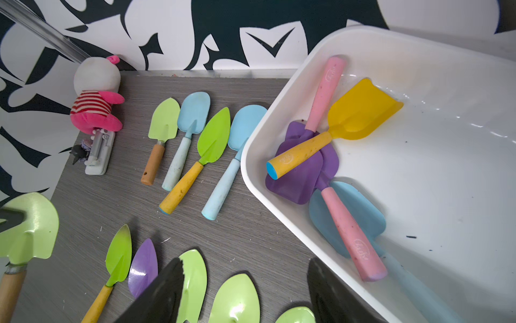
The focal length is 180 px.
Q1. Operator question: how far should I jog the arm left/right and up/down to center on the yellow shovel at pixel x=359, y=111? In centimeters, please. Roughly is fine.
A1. 15 centimeters to the right and 4 centimeters up

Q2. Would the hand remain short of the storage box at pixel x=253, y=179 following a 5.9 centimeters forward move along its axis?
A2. yes

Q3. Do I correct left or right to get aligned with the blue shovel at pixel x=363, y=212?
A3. right

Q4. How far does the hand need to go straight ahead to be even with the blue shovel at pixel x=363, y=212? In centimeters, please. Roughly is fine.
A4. 12 centimeters

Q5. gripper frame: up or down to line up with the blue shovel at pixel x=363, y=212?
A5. down

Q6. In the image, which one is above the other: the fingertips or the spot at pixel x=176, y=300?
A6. the fingertips

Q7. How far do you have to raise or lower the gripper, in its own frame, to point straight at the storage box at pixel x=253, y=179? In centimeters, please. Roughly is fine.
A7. 4 centimeters down

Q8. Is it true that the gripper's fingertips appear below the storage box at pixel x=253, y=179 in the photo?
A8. yes

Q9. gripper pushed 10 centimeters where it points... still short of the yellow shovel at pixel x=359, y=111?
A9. yes

